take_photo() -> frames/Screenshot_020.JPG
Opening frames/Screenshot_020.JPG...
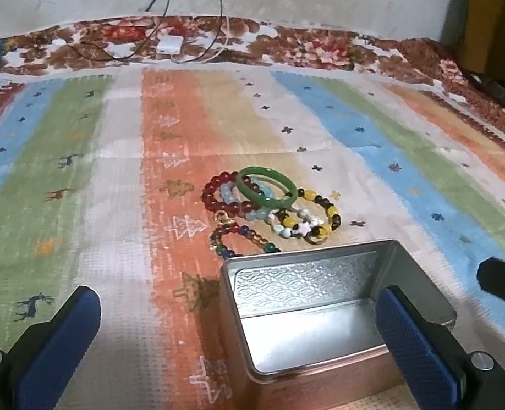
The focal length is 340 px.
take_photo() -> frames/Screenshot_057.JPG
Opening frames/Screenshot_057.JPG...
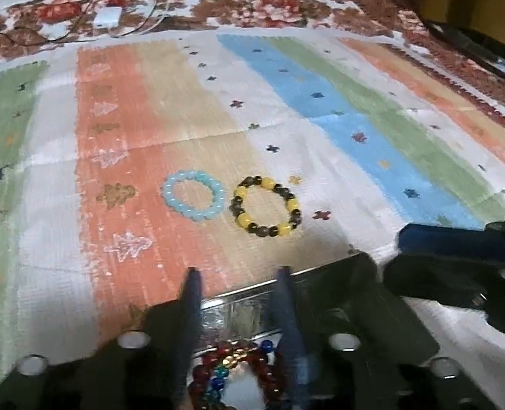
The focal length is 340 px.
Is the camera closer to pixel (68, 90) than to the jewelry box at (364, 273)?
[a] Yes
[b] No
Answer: [b]
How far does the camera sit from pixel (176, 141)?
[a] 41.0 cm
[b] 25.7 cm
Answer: [a]
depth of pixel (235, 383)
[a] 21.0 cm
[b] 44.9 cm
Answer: [a]
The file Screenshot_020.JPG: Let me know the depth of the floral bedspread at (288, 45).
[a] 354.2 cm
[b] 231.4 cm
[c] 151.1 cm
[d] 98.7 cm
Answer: [d]
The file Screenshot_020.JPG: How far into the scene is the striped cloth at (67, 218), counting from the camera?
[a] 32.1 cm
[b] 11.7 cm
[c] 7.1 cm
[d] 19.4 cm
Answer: [a]
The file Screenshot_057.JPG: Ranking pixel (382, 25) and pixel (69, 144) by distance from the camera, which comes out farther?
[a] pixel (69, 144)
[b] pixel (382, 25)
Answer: [b]
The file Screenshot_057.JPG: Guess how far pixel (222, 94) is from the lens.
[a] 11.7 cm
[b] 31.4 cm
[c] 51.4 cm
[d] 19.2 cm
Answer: [c]
